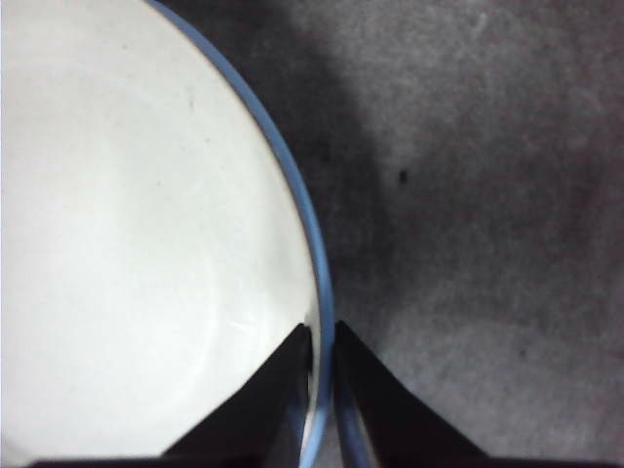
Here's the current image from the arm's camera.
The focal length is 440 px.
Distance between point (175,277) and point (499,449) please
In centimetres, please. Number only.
11.5
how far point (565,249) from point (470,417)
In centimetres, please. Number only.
5.7
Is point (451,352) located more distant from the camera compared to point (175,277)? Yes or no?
No.
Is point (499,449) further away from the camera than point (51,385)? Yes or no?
No.
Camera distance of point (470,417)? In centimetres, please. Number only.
13.1
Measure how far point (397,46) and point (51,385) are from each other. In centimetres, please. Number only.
17.4
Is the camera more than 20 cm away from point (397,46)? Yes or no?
No.
